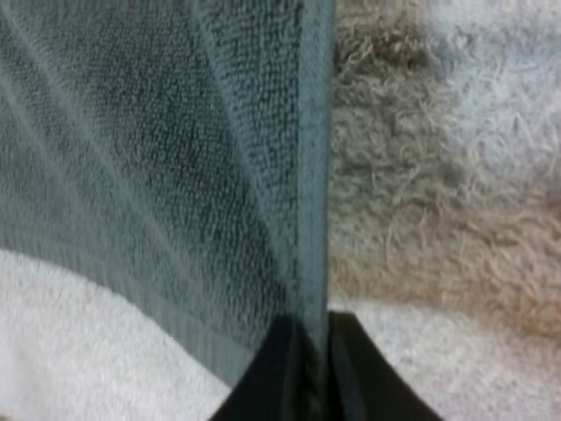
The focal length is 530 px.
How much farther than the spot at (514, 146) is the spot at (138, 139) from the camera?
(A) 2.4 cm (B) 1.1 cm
(A) 2.4 cm
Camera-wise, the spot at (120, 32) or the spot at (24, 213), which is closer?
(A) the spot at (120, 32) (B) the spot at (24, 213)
(A) the spot at (120, 32)
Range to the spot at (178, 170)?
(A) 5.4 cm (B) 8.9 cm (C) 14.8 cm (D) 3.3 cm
(C) 14.8 cm
